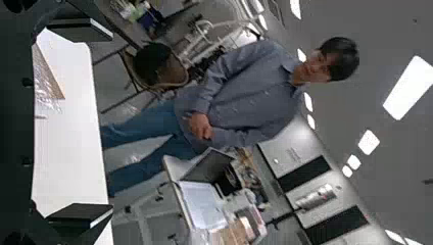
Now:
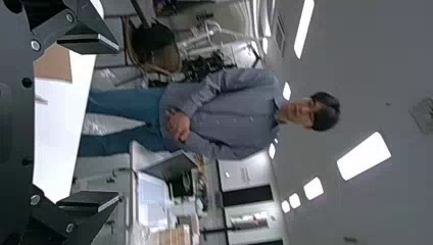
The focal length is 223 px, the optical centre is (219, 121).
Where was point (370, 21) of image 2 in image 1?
out of view
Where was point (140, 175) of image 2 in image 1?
[181, 183]
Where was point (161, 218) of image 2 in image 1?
[219, 219]
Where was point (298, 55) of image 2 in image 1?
[298, 15]
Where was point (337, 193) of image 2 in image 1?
[394, 137]
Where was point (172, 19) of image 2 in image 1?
[166, 36]
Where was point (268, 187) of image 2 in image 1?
[320, 158]
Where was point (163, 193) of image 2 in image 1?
[212, 194]
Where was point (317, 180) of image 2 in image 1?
[369, 132]
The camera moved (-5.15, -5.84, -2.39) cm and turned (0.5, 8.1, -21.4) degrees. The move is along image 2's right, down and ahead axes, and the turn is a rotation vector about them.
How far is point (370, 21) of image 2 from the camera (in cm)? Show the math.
Same point in image 1: out of view, so can't triangulate
Estimated depth ≈ 227.2 cm
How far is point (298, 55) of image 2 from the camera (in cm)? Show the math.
Same point in image 1: (298, 15)
Lens distortion: small
Corrected for the turn = (298, 15) rotated by (-0.5, -8.1, 21.4) degrees = (295, 51)
Disparity in y = 51 - 55 = -4 px, too small to triangulate
Estimated depth ≈ 436.3 cm
